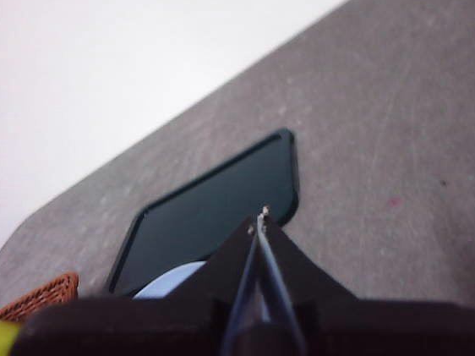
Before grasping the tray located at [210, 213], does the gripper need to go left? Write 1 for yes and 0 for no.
1
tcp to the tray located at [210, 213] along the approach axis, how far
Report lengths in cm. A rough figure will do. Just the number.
28
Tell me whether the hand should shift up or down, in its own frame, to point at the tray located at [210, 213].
down
